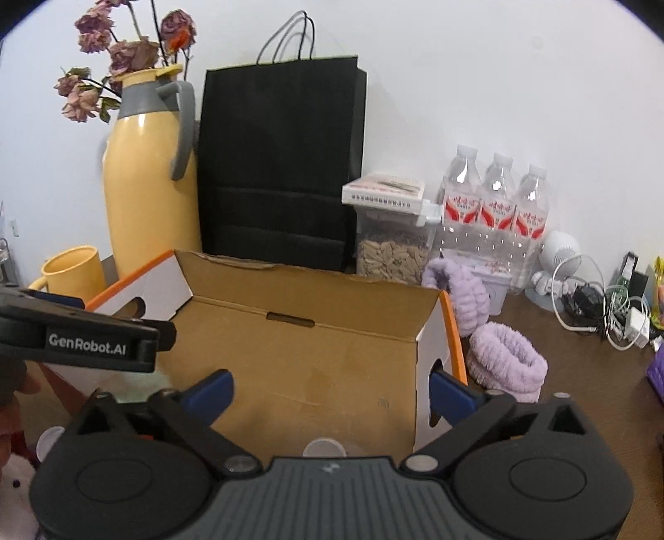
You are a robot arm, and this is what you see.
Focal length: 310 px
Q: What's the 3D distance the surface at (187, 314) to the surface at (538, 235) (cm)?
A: About 52.1 cm
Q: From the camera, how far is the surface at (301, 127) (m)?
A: About 0.368 m
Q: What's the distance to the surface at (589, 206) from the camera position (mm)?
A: About 392 mm
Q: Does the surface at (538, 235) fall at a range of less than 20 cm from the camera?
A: No
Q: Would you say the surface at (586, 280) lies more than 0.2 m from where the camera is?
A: Yes
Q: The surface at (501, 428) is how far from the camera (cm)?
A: About 7.3 cm
